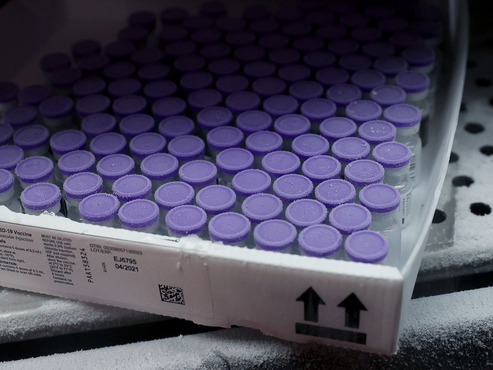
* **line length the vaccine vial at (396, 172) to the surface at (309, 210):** 4cm
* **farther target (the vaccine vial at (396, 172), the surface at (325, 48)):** the surface at (325, 48)
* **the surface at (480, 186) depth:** 41cm
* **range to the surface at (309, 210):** 36cm
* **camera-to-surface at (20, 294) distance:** 38cm
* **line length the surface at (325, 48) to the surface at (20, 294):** 18cm
